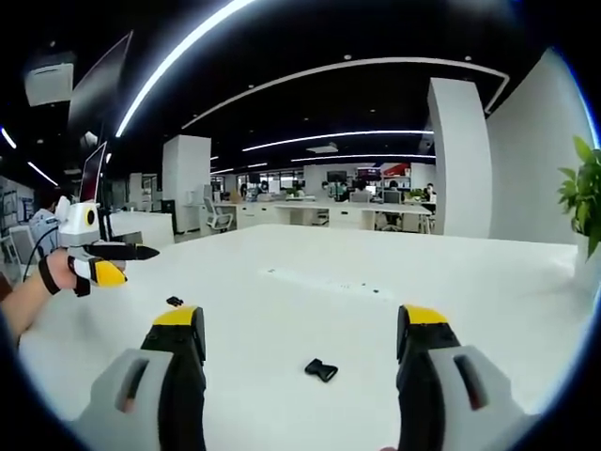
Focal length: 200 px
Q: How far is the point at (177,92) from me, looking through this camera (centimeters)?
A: 224 centimetres.
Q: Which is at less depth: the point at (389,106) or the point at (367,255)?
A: The point at (367,255).
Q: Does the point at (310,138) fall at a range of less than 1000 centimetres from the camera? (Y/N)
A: Y.
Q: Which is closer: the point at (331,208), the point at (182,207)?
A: The point at (331,208).
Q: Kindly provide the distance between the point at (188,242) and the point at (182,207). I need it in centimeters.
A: 392 centimetres.
